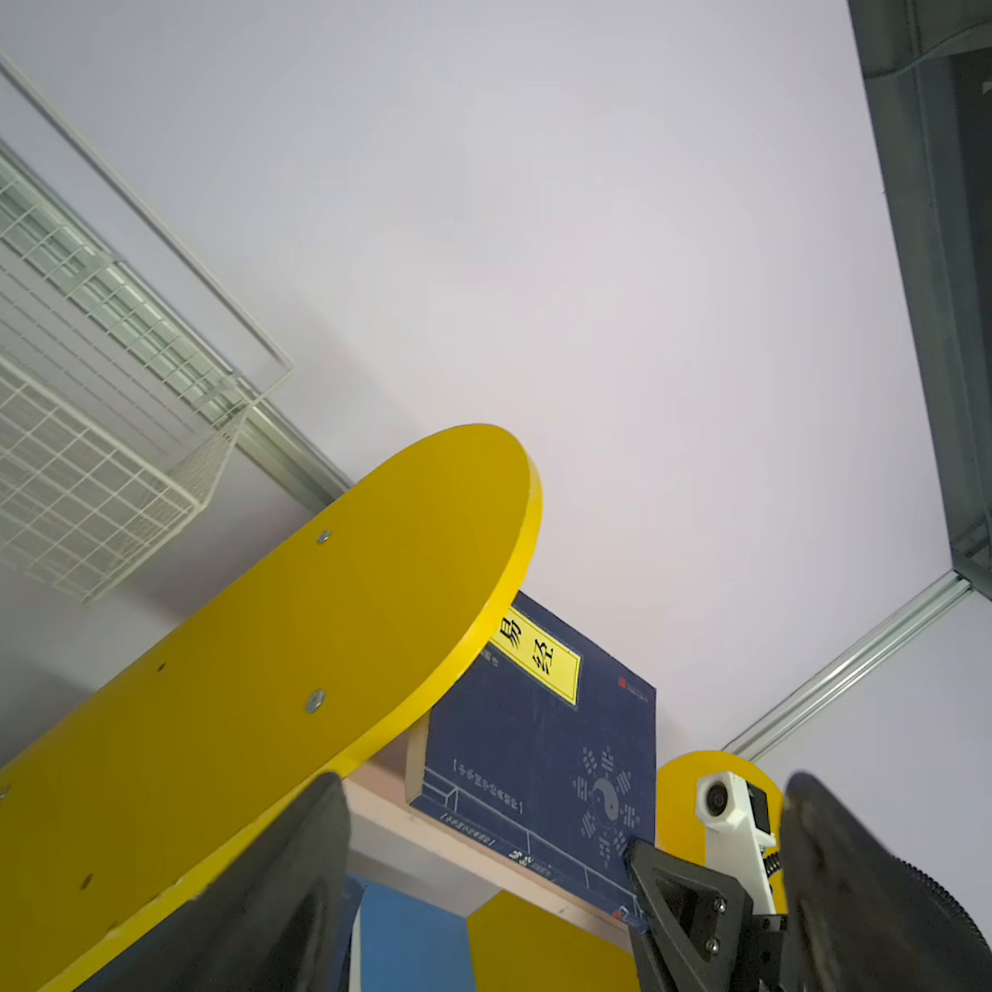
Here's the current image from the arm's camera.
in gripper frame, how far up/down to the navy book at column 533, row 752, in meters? down 0.169 meters
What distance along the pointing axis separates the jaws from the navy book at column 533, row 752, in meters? 0.151 meters
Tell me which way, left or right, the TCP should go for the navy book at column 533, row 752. left
